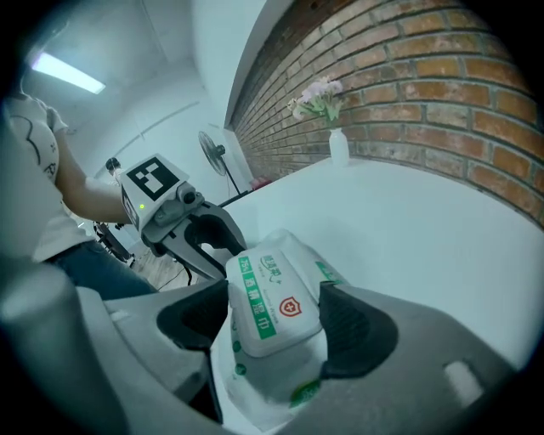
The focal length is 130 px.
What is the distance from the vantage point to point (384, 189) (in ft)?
0.759

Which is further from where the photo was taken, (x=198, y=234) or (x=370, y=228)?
(x=198, y=234)

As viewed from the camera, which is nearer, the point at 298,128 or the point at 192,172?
the point at 298,128

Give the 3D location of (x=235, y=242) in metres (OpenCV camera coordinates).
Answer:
(-0.058, 0.038, 0.188)

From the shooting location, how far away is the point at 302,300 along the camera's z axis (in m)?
0.096

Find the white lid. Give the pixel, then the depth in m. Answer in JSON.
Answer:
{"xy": [274, 300], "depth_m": 0.095}

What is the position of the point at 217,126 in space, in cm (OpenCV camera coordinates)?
(-105.4, -173.2, 199.8)

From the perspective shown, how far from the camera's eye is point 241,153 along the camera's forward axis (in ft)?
7.695

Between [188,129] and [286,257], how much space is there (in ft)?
9.443

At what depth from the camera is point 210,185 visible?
2.422 metres

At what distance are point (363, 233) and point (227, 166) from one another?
266.0 cm

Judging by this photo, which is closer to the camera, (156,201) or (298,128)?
(156,201)

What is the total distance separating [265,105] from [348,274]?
112.3 cm

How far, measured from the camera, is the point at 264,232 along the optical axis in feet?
0.867

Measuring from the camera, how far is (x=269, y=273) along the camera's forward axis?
4.46 inches

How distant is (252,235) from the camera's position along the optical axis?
10.60 inches

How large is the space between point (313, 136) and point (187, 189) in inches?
25.94

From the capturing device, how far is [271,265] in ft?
0.430
